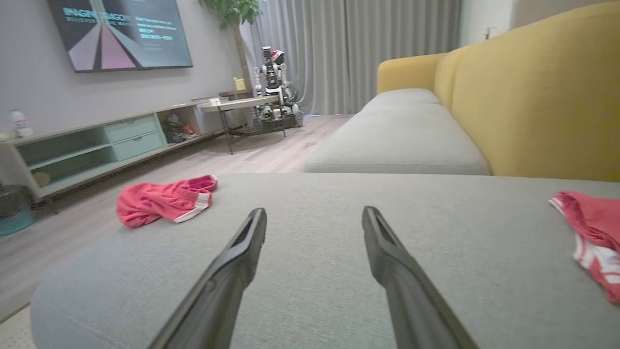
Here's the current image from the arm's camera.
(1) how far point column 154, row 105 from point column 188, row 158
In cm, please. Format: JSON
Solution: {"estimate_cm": 67}
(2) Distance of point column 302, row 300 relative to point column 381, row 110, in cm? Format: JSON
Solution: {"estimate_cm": 131}
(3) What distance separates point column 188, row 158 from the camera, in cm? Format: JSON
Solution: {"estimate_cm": 254}
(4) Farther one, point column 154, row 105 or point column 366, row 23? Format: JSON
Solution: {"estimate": "point column 366, row 23"}
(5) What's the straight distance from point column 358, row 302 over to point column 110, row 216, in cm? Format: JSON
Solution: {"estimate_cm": 180}
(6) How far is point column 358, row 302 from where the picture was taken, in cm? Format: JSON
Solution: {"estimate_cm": 25}
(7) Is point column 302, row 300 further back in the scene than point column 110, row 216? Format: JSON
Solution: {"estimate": false}
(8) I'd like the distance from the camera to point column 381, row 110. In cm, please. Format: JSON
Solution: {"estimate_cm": 139}
